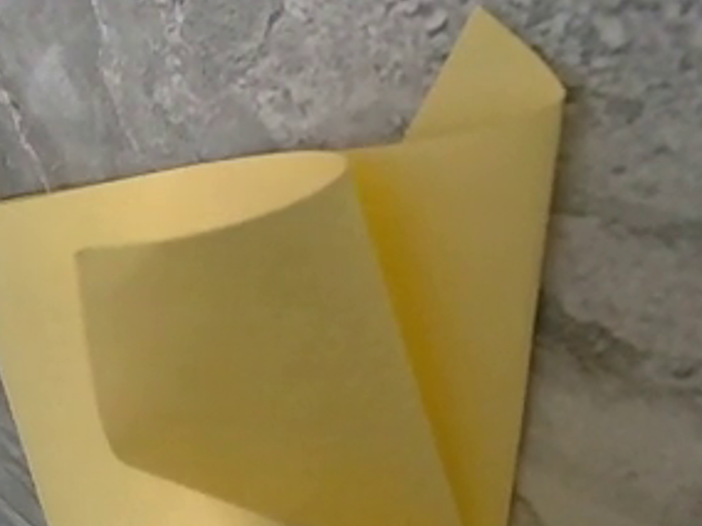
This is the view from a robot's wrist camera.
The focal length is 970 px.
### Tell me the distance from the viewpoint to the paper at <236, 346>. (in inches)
approximately 3.5 in

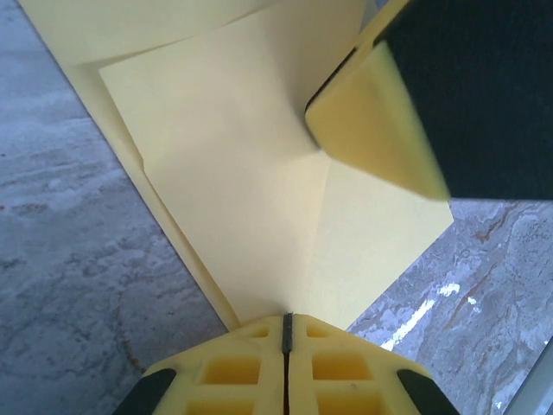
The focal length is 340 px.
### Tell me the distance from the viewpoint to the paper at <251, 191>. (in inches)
approximately 3.5 in

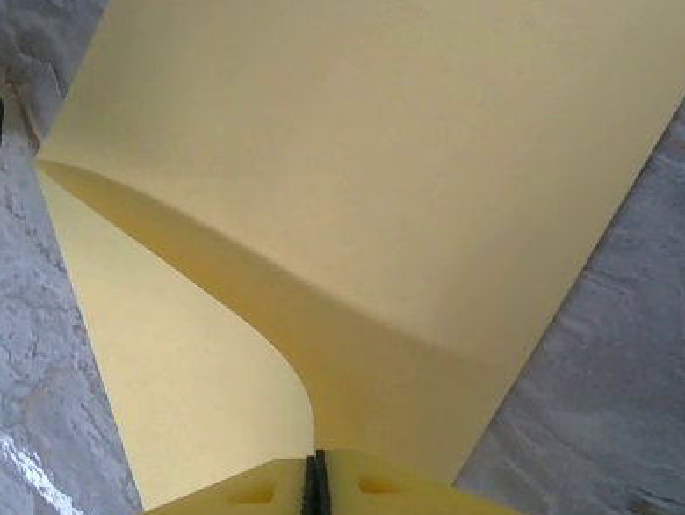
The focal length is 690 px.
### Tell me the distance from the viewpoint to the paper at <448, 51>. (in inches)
approximately 4.2 in

